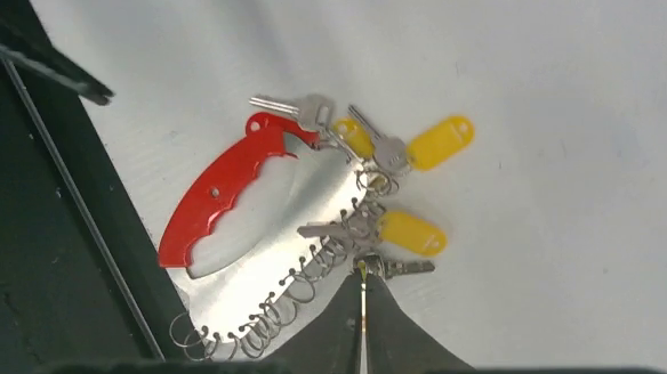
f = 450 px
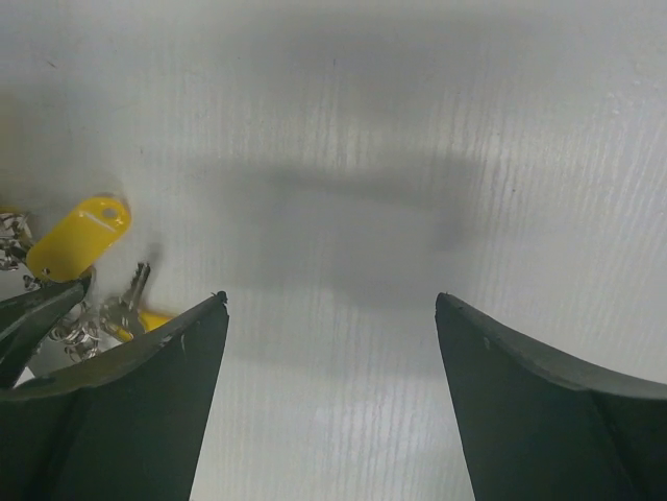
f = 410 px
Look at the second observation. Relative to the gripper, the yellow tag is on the left.
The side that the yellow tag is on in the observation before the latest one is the right.
